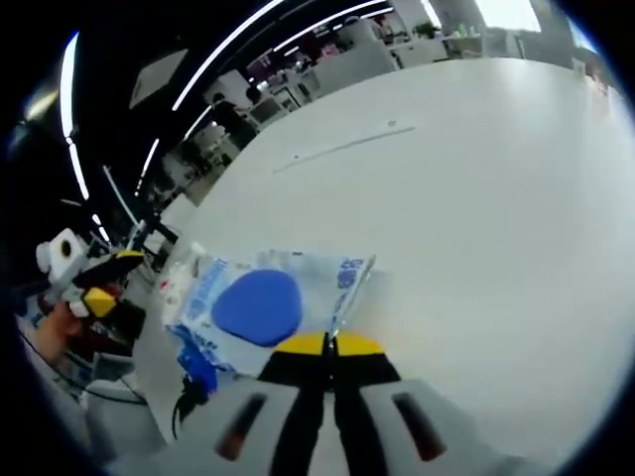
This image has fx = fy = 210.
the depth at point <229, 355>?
5 inches
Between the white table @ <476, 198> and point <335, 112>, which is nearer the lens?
the white table @ <476, 198>
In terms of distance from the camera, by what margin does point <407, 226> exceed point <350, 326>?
1 inch
